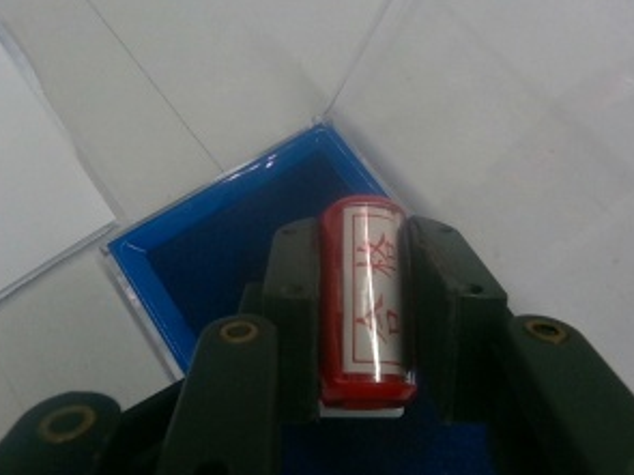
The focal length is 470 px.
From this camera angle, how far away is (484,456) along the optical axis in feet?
0.424

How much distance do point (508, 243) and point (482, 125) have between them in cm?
5.1

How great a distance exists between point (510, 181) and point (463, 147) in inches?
0.89

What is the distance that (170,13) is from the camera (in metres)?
0.196

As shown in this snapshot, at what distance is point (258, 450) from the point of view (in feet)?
0.165

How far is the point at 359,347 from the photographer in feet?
0.290

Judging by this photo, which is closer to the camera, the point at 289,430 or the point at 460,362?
the point at 460,362

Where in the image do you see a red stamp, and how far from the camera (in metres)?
[366,297], 0.092 metres

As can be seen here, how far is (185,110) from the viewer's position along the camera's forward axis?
17.9 cm

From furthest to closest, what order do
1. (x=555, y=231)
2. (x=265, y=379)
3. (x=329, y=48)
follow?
(x=329, y=48) > (x=555, y=231) > (x=265, y=379)

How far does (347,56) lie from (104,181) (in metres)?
0.108

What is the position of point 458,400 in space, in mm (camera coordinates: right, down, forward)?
(24, 27, 77)

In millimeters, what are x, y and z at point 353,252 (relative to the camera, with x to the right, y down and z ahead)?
(8, 3, 96)

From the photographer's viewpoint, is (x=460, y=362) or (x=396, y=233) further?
(x=396, y=233)

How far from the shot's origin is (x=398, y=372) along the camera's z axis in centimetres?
8.8

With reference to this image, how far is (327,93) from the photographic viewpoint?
0.615 feet

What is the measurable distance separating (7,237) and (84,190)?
0.092ft

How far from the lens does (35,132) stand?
167 mm
